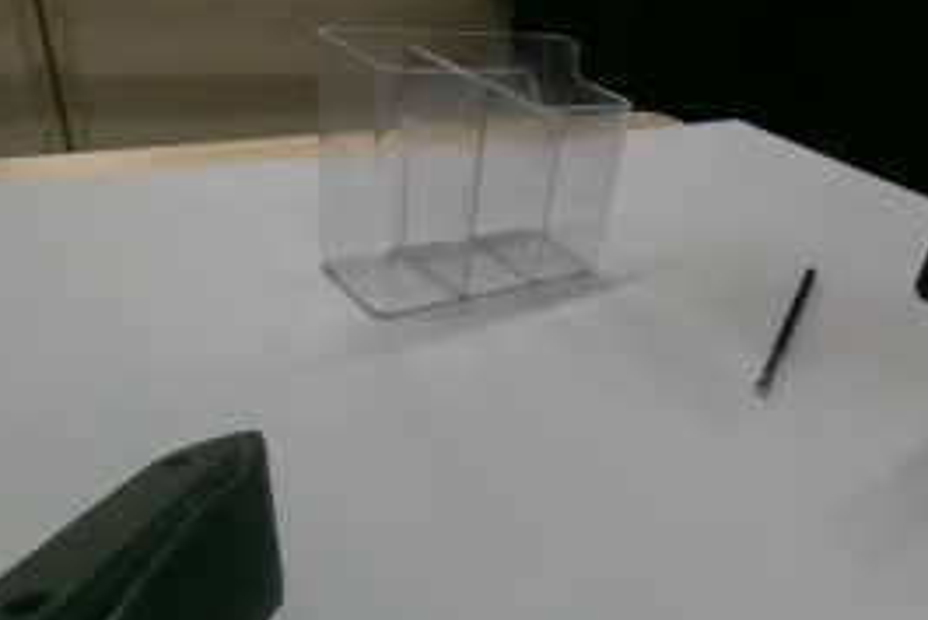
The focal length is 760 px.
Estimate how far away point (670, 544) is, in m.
0.240
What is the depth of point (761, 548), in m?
0.246
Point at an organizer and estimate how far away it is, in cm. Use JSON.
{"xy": [471, 138], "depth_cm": 29.6}
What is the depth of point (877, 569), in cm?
24.7
